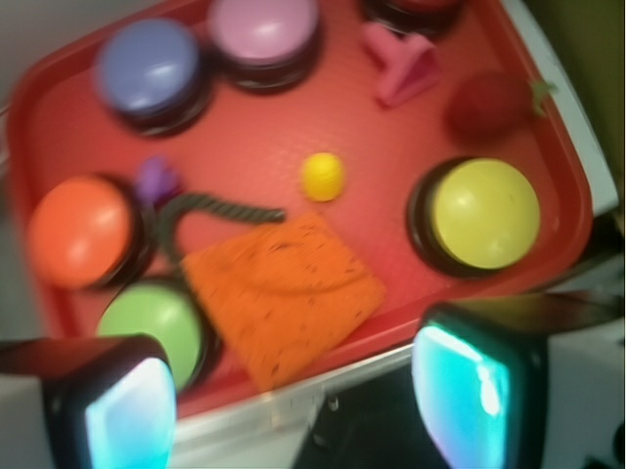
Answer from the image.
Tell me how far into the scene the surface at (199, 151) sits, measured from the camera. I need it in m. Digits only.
0.242
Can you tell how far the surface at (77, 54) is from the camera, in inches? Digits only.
9.5
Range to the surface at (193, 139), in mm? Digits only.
243
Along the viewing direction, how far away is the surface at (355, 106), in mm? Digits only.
243
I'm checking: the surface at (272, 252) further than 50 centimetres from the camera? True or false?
False
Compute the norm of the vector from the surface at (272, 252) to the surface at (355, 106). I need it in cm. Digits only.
12.8
